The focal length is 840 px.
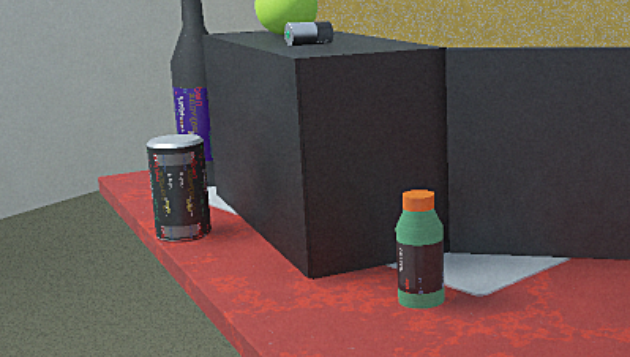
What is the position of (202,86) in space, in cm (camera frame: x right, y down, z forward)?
(-16.2, -13.5, 126.7)

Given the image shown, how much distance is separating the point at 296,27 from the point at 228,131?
0.227 meters

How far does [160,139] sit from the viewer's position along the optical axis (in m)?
1.049

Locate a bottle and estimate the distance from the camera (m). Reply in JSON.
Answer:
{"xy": [420, 251], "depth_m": 0.783}

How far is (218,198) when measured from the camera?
123.5 centimetres

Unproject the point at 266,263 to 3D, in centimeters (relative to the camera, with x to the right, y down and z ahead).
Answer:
(-5.4, 9.4, 95.7)

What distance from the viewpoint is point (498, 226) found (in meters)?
0.906

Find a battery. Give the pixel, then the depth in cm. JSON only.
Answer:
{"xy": [308, 33], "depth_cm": 96.3}

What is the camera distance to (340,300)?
2.732 feet

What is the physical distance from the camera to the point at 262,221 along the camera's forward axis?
103.2 cm

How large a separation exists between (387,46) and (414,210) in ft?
0.740

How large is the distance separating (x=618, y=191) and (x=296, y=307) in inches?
13.96

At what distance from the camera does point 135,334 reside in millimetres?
2411

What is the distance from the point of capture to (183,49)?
1.264m

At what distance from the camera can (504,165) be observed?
887 millimetres

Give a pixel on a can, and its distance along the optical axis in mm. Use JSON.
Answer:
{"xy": [179, 187], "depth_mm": 1030}
